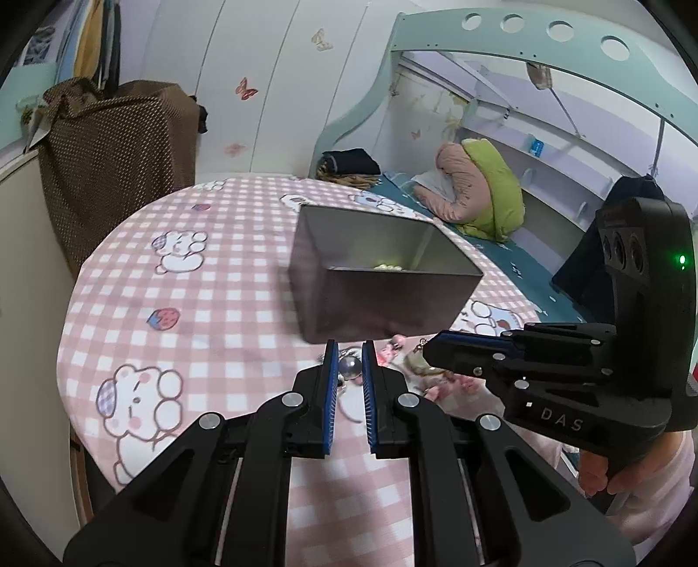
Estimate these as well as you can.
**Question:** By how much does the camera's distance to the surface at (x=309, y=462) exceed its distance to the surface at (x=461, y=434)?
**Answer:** 54 millimetres.

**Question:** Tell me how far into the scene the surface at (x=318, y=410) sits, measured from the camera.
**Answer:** 77 millimetres.

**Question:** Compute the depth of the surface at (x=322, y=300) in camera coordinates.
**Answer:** 167 millimetres.

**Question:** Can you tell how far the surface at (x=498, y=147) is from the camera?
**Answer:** 1541 millimetres.

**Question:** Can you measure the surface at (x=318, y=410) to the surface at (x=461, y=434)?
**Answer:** 45 millimetres.

